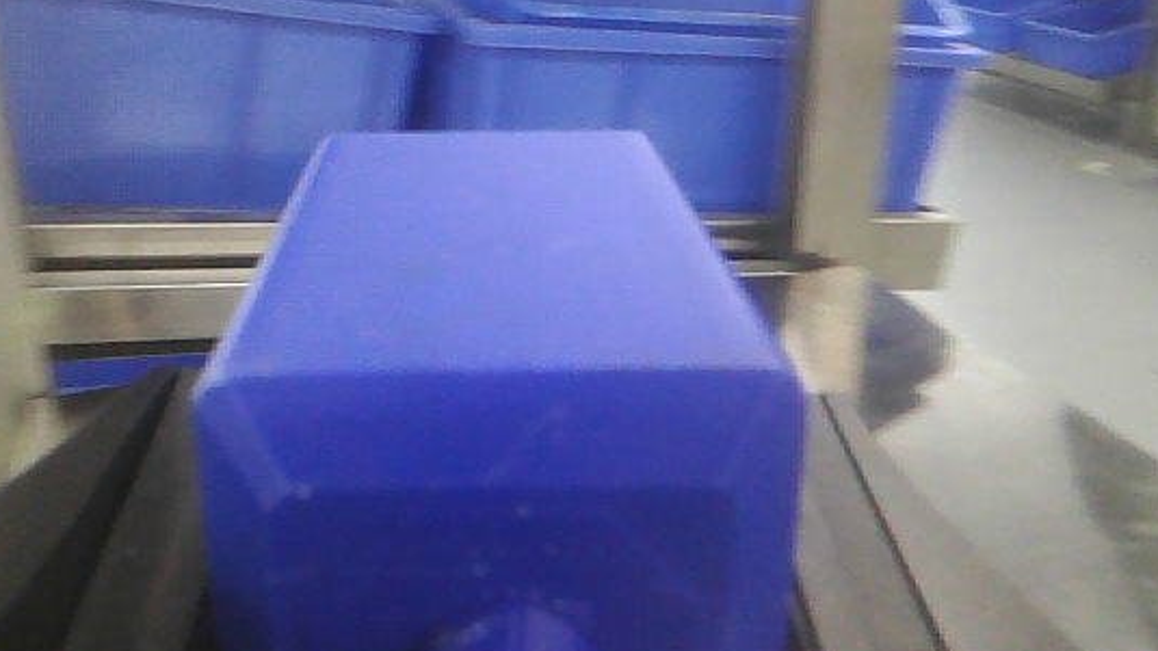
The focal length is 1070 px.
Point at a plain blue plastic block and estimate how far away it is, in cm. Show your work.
Pixel: (501, 463)
Edges: (200, 459), (799, 459)
Size in pixels = 799 − 200 = 599 px
Actual size ≈ 4.4 cm
Distance = focal length × actual size / size in pixels = 1070 × 4.4 / 599 = 7.9 cm
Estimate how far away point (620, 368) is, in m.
0.076
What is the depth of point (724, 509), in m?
0.076
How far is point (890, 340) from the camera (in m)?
0.709
